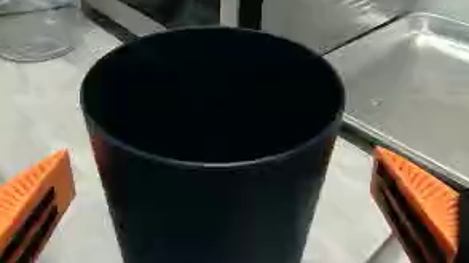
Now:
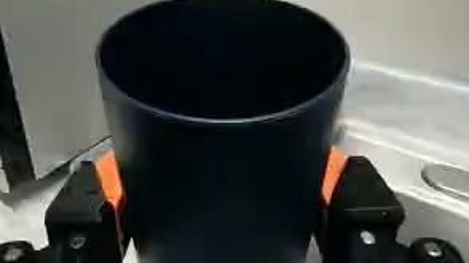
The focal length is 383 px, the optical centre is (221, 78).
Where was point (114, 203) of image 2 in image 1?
moved
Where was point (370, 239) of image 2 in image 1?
on the gripper
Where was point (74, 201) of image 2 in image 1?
moved
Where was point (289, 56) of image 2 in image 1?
moved
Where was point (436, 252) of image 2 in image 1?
on the gripper
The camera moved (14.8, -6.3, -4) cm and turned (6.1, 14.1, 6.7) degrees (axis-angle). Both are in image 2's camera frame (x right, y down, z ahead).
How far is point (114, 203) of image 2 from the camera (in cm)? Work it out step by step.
Match in image 1: it moved, so can't triangulate
Estimated depth ≈ 13.7 cm
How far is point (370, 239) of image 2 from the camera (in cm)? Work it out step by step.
Match in image 1: it moves with the camera, so can't triangulate
Estimated depth ≈ 12.3 cm
